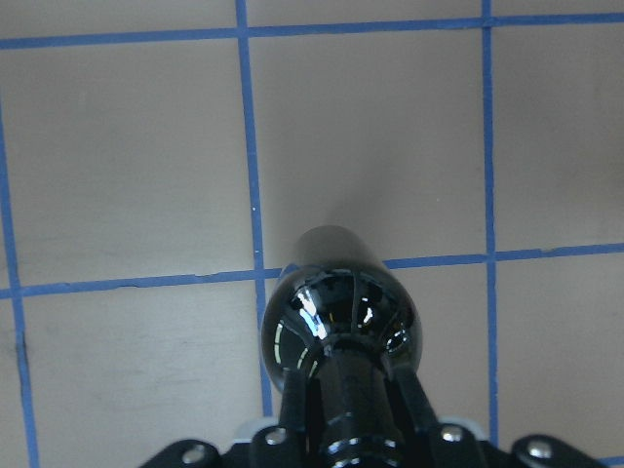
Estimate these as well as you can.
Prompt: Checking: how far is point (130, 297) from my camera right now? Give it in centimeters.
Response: 45.1 centimeters.

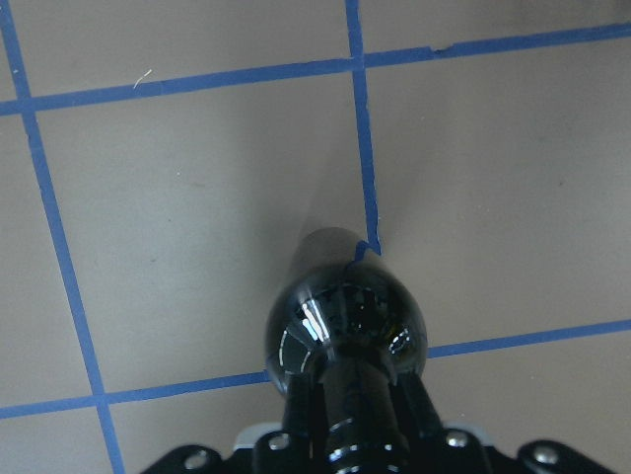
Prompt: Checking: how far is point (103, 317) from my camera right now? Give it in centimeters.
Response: 36.5 centimeters.

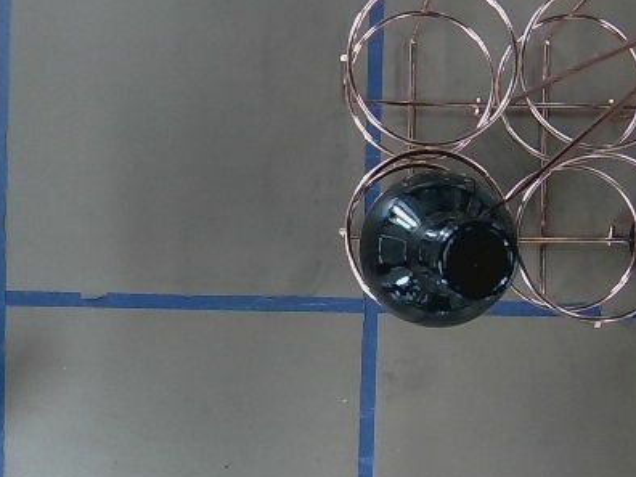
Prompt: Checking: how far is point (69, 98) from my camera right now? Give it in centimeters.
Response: 49.9 centimeters.

